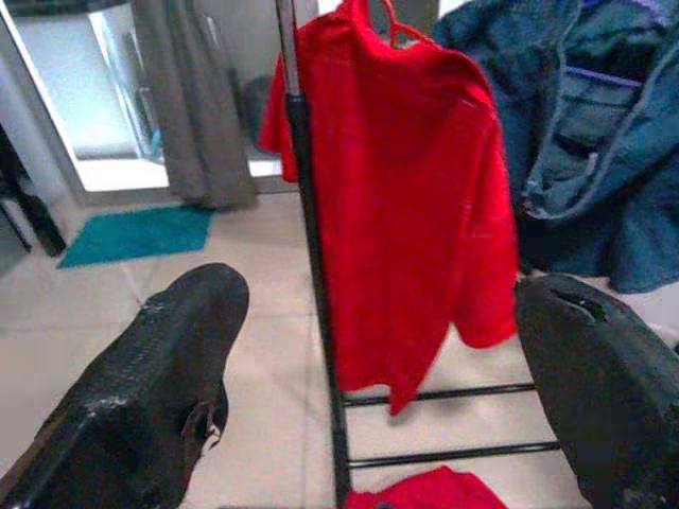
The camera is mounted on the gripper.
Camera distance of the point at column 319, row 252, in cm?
59.4cm
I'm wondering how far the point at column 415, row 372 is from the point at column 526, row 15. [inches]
20.2in
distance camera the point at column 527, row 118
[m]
0.504m
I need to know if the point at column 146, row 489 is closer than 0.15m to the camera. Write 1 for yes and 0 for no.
1
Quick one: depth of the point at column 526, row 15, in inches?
18.4in
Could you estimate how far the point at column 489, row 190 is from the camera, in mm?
427mm
